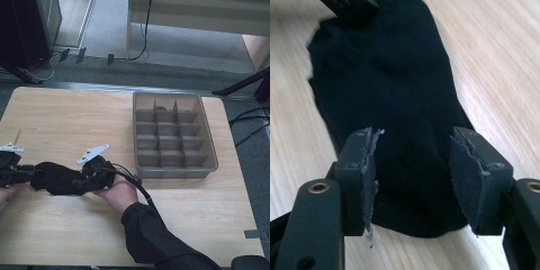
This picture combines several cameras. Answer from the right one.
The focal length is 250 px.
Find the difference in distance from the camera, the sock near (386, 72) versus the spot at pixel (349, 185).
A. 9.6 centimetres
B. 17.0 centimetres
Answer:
A. 9.6 centimetres
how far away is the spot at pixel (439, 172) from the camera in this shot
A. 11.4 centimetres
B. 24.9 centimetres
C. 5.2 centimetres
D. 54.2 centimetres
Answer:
A. 11.4 centimetres
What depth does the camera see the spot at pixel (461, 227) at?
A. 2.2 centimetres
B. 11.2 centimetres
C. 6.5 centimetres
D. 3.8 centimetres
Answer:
B. 11.2 centimetres
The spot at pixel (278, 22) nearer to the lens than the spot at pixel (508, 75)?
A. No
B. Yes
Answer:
A. No
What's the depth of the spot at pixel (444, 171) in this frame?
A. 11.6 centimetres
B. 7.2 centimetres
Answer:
A. 11.6 centimetres
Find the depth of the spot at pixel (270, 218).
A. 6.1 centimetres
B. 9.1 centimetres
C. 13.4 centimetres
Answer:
C. 13.4 centimetres
